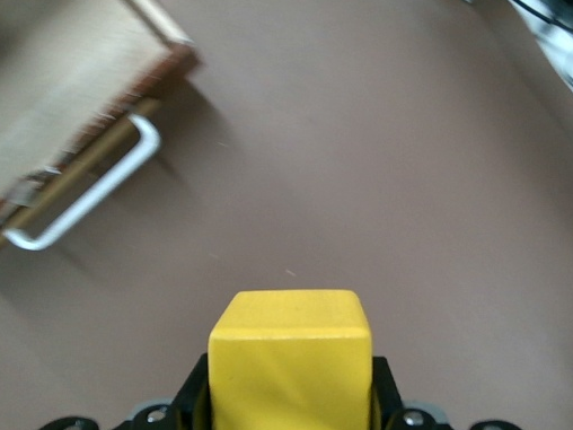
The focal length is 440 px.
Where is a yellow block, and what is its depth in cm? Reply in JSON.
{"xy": [290, 351], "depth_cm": 13.1}
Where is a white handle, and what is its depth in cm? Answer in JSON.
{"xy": [149, 142], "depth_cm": 41.9}
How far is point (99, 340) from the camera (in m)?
0.57
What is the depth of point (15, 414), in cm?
56.5
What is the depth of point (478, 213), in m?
0.61
